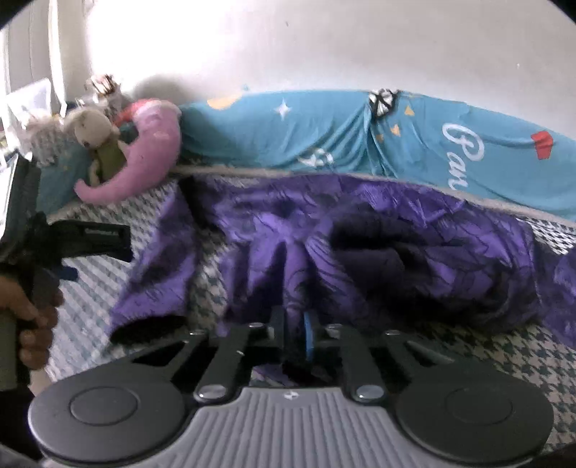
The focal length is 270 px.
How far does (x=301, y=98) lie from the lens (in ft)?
1.609

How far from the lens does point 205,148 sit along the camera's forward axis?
615 mm

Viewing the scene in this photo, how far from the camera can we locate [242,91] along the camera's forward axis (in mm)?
606

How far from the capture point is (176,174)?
606 millimetres

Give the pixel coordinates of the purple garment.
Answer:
[360, 230]

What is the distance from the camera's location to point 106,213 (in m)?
0.463

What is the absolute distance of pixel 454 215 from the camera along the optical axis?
0.289 m

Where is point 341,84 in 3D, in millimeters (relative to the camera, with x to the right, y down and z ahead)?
(112, -362, 502)

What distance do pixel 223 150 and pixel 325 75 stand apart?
297 mm

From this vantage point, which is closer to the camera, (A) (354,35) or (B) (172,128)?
(A) (354,35)

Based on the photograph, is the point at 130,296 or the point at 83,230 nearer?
the point at 83,230

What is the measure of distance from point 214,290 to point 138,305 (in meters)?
0.093

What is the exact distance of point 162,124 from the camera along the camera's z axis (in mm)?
535

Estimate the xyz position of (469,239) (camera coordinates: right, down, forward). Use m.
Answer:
(0.212, -0.012, 0.266)

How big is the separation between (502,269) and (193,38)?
0.862 m

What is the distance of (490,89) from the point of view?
1.164 feet

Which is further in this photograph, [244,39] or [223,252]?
[244,39]

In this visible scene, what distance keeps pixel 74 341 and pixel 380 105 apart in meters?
0.604
